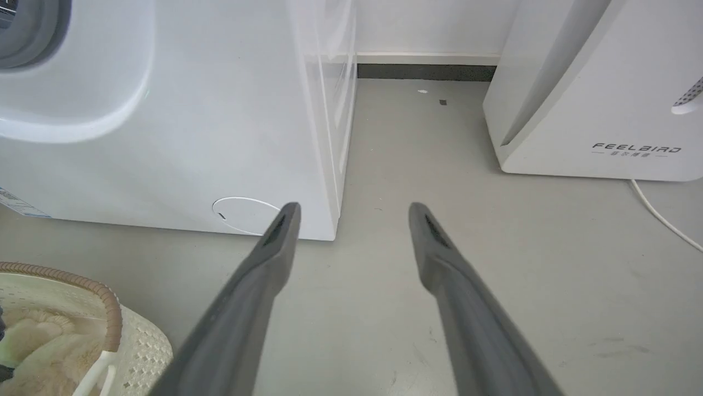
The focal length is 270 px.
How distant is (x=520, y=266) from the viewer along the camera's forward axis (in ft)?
1.417

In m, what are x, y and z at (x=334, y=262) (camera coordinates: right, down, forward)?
(-0.028, 0.104, 0.445)

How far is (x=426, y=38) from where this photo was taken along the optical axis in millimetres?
667

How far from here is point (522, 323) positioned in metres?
0.382

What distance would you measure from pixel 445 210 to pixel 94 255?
2.077ft

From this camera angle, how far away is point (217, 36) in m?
0.180

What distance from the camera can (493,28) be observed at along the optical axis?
621 millimetres

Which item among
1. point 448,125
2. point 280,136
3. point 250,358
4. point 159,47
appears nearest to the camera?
point 250,358

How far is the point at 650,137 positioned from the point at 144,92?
676mm

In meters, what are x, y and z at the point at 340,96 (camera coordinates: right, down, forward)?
(-0.016, -0.149, 0.399)

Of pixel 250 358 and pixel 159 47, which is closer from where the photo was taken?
pixel 250 358

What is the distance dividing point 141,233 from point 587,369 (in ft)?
2.373

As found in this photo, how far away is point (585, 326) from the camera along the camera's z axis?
37.4cm

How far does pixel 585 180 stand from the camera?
1.710 ft

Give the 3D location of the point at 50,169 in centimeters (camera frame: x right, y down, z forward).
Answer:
(-39.0, -3.6, 33.3)

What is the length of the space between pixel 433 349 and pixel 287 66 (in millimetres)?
382

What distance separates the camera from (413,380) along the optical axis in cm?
34.8

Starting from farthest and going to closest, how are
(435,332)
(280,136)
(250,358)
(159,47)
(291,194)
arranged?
(435,332), (291,194), (280,136), (159,47), (250,358)

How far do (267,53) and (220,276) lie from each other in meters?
0.366

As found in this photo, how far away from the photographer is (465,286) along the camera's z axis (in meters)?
0.074

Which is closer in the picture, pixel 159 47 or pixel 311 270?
pixel 159 47

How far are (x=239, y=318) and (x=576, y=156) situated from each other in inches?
23.20

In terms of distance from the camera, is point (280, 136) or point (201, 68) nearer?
point (201, 68)
